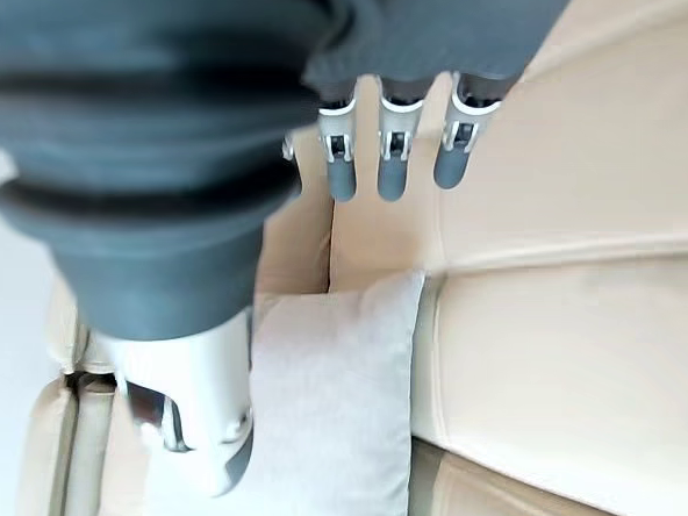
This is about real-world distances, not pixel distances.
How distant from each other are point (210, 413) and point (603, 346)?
319 mm

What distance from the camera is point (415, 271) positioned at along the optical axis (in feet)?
1.502

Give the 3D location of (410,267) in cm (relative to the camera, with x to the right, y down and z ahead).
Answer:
(8.3, 1.3, 46.7)

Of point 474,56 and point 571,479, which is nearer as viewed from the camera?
point 474,56

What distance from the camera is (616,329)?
0.291 metres

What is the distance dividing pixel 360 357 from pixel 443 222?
0.183m

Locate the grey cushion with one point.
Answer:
(338, 413)

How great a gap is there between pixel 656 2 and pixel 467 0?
35.7cm

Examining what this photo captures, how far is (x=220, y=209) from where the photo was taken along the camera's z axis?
0.175ft

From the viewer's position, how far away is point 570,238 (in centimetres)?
32.7

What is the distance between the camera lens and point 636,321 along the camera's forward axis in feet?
0.929

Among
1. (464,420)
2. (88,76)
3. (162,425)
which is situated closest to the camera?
(88,76)

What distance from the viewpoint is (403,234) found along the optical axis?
485 millimetres

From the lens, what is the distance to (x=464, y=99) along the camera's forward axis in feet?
0.452

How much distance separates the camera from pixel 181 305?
58mm

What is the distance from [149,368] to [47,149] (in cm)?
3.8

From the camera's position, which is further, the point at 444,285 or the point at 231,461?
the point at 444,285

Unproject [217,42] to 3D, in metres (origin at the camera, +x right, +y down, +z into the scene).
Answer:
(-0.015, -0.026, 0.045)
